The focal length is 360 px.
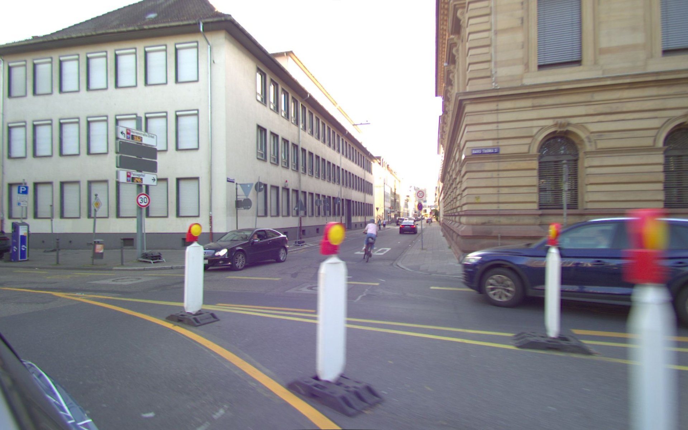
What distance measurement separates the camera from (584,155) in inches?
452

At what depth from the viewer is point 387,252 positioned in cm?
1755

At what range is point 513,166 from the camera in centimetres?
1202

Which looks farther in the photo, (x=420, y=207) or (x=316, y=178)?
(x=316, y=178)

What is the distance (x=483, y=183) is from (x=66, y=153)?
22.1 m

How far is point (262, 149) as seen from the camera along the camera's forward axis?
900 inches

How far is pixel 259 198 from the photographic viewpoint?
882 inches

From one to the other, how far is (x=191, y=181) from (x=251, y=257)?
8474 millimetres

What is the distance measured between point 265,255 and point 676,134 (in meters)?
14.4

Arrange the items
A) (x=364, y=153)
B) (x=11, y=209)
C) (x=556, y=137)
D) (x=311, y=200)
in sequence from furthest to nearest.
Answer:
(x=364, y=153) > (x=311, y=200) > (x=11, y=209) > (x=556, y=137)

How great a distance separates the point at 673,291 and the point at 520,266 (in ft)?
6.70

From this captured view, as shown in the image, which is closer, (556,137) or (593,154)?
(593,154)

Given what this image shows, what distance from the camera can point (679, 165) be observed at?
1113 cm

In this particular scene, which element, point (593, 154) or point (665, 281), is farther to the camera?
point (593, 154)

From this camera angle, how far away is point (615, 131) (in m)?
11.2

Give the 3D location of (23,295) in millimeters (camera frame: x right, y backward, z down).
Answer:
(-6490, -7350, 1636)

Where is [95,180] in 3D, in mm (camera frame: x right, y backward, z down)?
(-13478, -19811, -1825)

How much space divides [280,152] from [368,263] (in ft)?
48.3

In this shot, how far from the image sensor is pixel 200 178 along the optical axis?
18655mm

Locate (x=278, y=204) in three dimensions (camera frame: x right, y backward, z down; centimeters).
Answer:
(-415, -2467, -65)

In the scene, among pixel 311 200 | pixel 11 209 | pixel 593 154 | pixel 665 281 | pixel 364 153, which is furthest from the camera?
pixel 364 153

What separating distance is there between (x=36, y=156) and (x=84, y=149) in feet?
10.2

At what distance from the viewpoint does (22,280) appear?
380 inches
